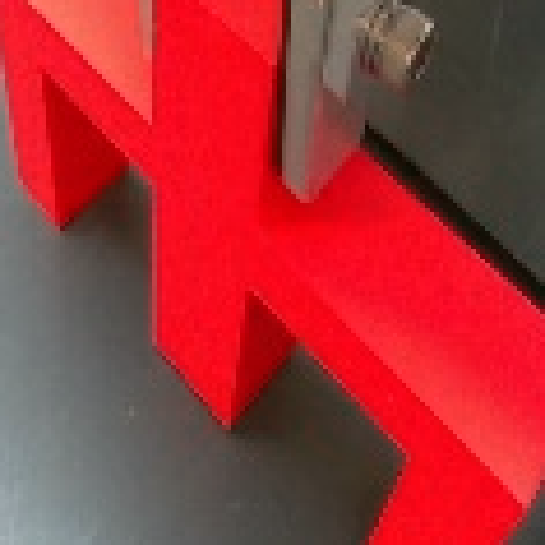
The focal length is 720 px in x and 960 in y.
Q1. How do the surface at (510, 228) and the surface at (454, 468) compare, which is closer to the camera?
A1. The surface at (454, 468), by the look of it.

Q2. How far away does the surface at (344, 279) sit from the point where this was shot (meters)?
A2. The surface at (344, 279) sits about 0.143 m away.

Q3. Camera distance of the surface at (16, 237) (meters)?
A3. Close to 0.220 m.

Q4. What distance is there between the surface at (62, 43) and the surface at (140, 113) (meters)?
A4. Looks like 0.027 m.

